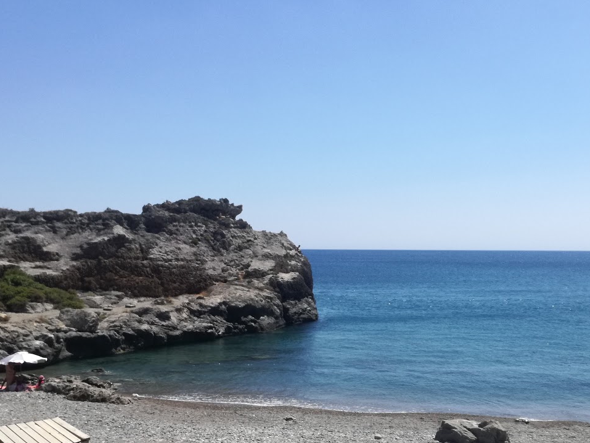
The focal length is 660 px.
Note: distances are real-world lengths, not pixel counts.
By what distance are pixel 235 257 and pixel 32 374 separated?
92.1 feet

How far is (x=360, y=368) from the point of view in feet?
122

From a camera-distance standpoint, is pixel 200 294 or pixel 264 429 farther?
pixel 200 294

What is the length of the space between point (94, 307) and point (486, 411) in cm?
2921

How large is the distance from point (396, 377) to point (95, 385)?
48.9 ft

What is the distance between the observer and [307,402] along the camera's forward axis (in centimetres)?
2916

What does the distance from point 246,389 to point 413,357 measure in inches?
511

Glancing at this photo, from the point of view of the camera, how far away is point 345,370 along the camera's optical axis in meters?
36.5

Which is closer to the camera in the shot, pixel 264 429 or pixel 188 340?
pixel 264 429

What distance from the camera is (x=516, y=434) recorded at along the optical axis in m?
21.6

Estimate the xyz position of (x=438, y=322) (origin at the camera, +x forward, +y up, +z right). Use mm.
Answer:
(58821, -9113, 12877)

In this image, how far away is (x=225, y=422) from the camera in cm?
2283

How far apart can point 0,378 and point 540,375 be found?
2678 centimetres

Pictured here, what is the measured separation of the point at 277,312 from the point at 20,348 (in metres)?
23.9

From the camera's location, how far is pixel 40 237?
53.0 metres

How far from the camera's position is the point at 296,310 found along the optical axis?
190 ft

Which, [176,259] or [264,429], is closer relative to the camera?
[264,429]

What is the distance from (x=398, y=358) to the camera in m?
40.1

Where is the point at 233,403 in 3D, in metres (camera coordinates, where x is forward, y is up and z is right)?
(28.63, -7.93, -2.68)

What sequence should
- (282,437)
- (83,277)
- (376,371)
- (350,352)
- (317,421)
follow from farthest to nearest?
(83,277) > (350,352) > (376,371) > (317,421) > (282,437)

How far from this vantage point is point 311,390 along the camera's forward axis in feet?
103

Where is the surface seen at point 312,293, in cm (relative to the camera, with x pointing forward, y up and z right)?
(6374, -706, 169)

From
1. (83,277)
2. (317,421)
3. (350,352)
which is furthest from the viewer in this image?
(83,277)
